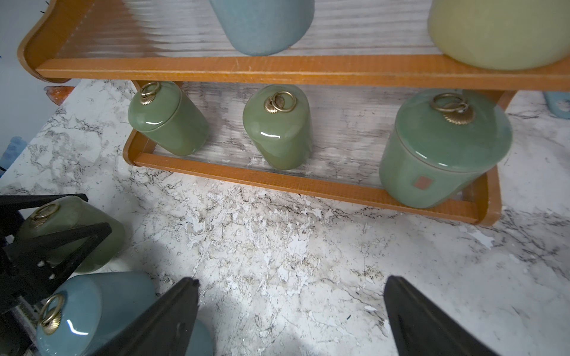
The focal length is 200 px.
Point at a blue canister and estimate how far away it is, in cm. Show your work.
Location: (264, 26)
Endpoints: (222, 27), (308, 27)
Size in the image = 308 - 222 = 86 px
Actual size ≈ 6.3 cm
Depth = focal length × actual size / size in the image = 200 × 6.3 / 86 = 14.7 cm
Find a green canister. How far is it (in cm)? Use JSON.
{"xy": [450, 138], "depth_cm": 14.9}
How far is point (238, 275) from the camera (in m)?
0.255
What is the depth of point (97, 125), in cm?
40.6
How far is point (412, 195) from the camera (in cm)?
19.5
